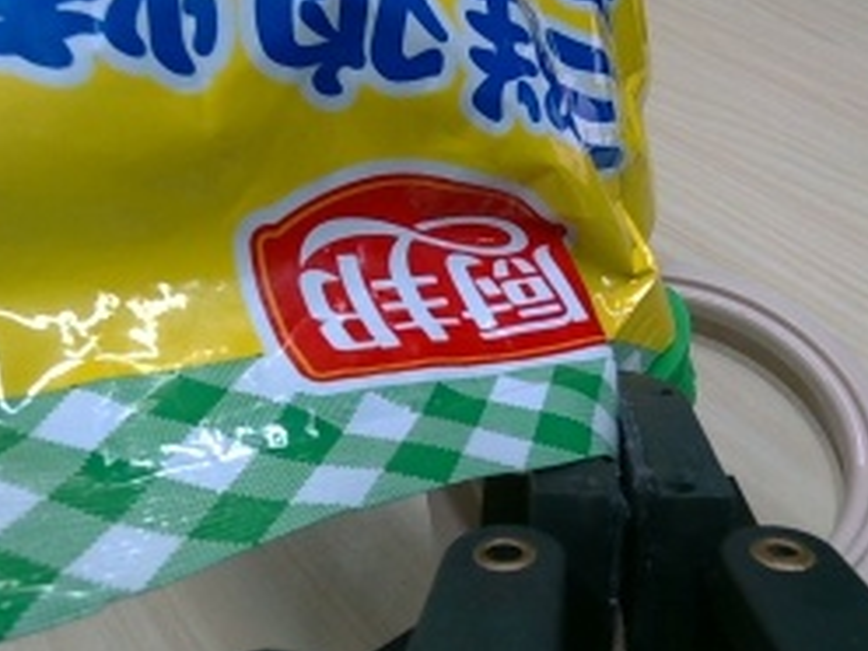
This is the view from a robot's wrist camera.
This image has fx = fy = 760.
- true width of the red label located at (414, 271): 2 cm
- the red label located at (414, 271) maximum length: 4 cm
